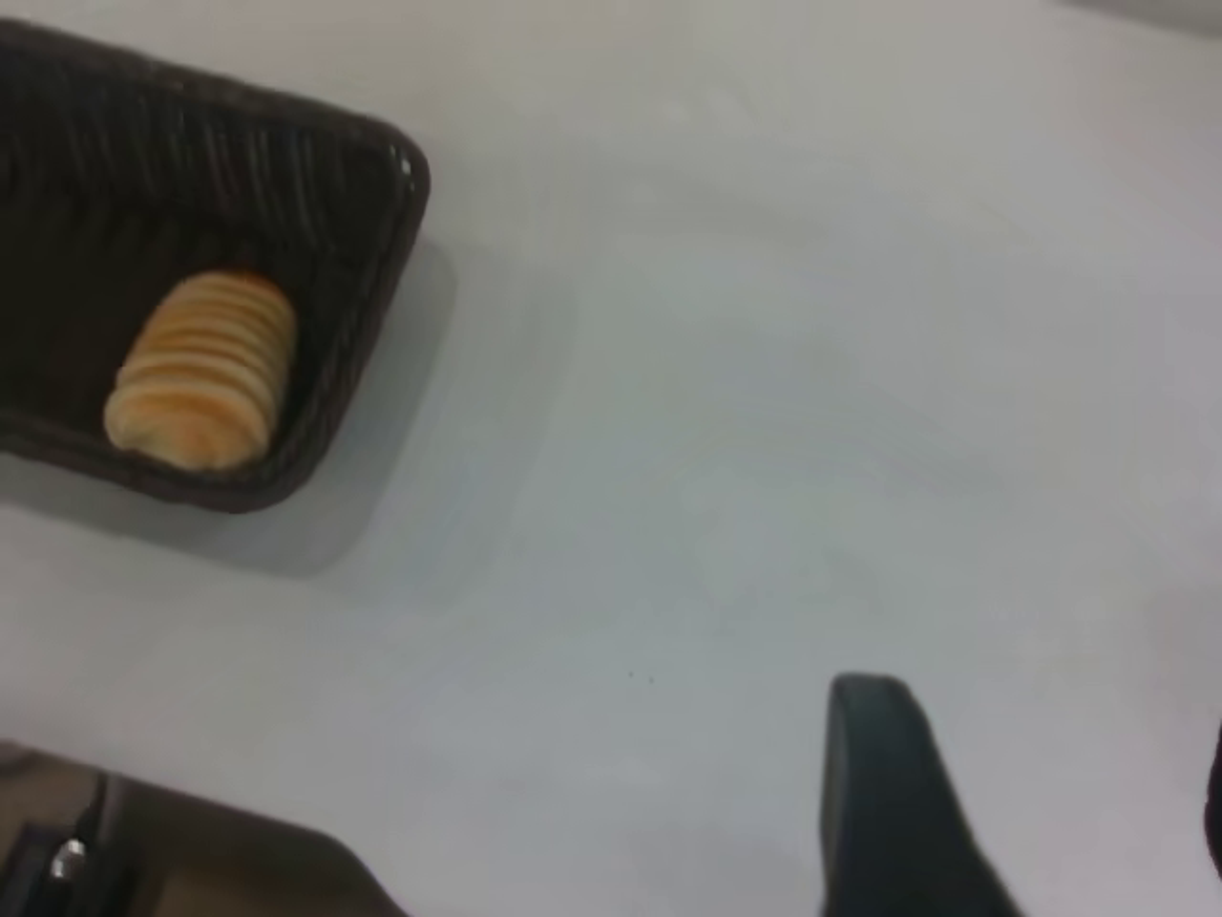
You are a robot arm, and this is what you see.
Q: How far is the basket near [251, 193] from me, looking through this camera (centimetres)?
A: 59 centimeters.
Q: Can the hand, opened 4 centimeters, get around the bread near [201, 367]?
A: No.
